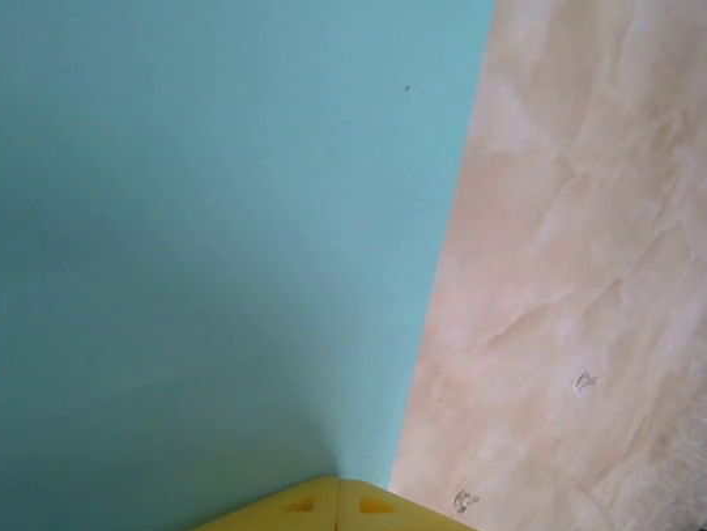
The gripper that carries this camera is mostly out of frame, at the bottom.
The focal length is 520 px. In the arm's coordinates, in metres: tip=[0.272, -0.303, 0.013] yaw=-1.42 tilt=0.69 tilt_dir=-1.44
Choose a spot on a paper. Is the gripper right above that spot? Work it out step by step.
Paper: pixel (171, 249)
Spot straight below the gripper: (334, 503)
Error right in the image ≈ -0.022 m
Error up in the image ≈ 0.054 m
Image right, in the arm's axes = (cos(yaw), sin(yaw)) = (cos(-1.42), sin(-1.42)) = (0.150, -0.989)
Image up, in the arm's axes = (-sin(yaw), cos(yaw)) = (0.989, 0.150)
Move = error right × image right + error up × image up = -0.022 × (0.150, -0.989) + 0.054 × (0.989, 0.150) = (0.050, 0.030) m
Target = tip + move = (0.272, -0.303) + (0.050, 0.030) = (0.322, -0.273) m
Distance to move = √(0.050² + 0.030²) = 0.058 m
Lined up (within 0.02 m)? 0.058 ≥ 0.02, so no
